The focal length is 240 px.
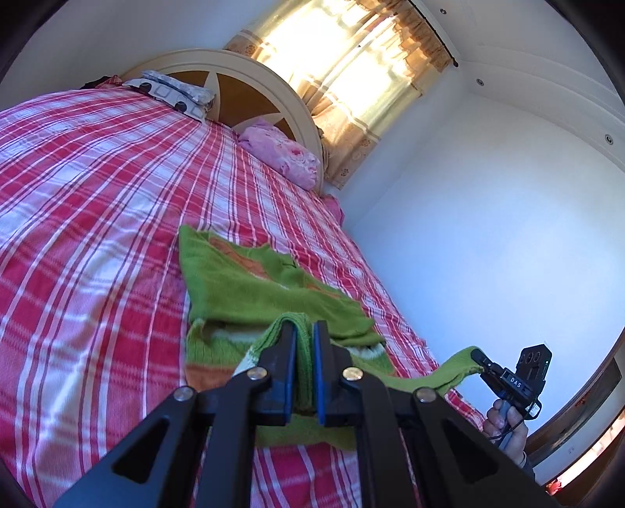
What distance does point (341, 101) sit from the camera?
5.222 feet

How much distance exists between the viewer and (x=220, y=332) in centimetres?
25.9

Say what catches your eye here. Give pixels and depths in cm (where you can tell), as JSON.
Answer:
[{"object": "small green knit garment", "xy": [250, 285], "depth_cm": 34.1}, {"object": "white wall", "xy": [488, 235], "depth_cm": 135.4}, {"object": "curtained window", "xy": [352, 78]}, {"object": "pink pillow", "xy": [285, 154], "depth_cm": 137.1}, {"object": "cream headboard", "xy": [234, 74], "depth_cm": 121.5}, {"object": "grey patterned pillow", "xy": [172, 94], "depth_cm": 95.3}]

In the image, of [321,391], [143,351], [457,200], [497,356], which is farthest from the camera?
[457,200]

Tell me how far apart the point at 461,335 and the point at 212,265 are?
1.619m

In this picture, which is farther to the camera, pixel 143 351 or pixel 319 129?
pixel 319 129

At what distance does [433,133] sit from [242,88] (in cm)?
191.3

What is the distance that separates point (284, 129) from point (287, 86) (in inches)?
13.89

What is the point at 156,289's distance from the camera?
0.249m

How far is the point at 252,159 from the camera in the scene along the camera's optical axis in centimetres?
118.2

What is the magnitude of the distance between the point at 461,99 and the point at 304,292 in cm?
287.2

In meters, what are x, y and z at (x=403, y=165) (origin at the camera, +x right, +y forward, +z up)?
(1.006, 2.150, 1.032)

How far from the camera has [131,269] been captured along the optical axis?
0.237 meters

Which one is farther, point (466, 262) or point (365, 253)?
point (365, 253)

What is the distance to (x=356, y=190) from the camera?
2185 millimetres

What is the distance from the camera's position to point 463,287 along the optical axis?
4.640ft

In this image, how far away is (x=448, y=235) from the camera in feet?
5.359

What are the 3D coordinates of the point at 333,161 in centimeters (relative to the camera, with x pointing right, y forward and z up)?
(24.2, 191.4, 89.8)
